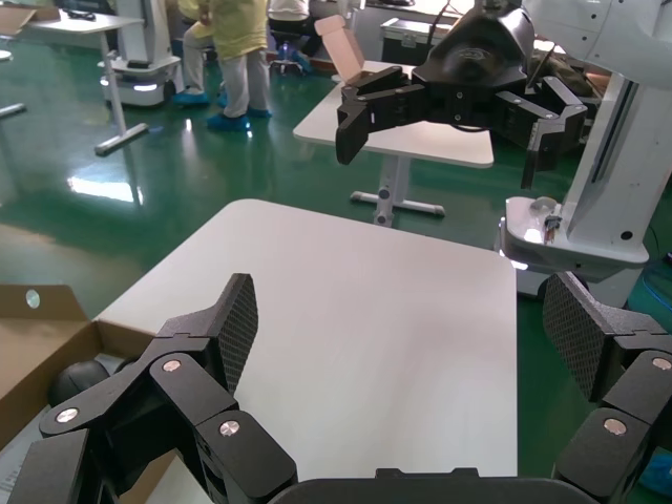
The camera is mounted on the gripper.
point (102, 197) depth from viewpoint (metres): 2.65
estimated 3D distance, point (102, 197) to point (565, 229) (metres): 2.42
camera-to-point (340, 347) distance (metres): 0.66
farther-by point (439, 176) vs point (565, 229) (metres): 1.31
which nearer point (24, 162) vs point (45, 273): point (45, 273)
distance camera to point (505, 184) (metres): 3.12
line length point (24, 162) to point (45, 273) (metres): 1.33
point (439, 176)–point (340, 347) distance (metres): 2.72
